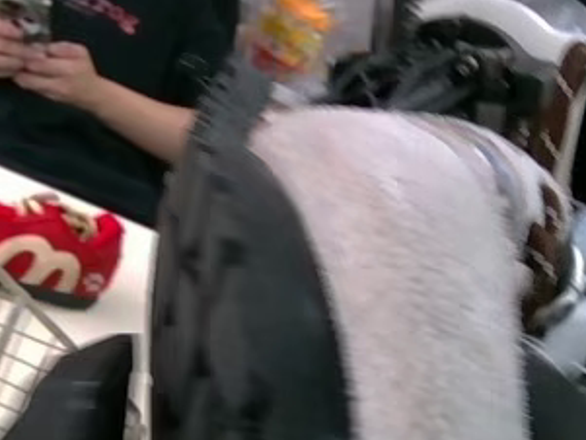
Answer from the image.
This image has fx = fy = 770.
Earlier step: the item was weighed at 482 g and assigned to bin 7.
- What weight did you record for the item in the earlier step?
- 482 g
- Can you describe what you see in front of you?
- A blurry close-up of a fuzzy, pale item with a dark, ridged edge, with a red item, white wire bars and a person in dark clothing nearby.
- By how much does the camera's distance to the person seen at (76, 10) exceed its distance to the point seen at (403, 417)? Measure in centimetres.
- 104.1 cm
- Estimate the camera's range to the surface at (228, 403). Measure in centimetres.
- 6.4 cm
- how far away is the surface at (291, 341) from the camera in this shot
Measure in centimetres.
- 6.0 cm
- Tell me the distance between the point seen at (403, 417) and the person seen at (76, 10). Measure in centimetres.
- 113.1 cm
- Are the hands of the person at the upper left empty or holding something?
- The hands are holding something.
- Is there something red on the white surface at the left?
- Yes, there is.
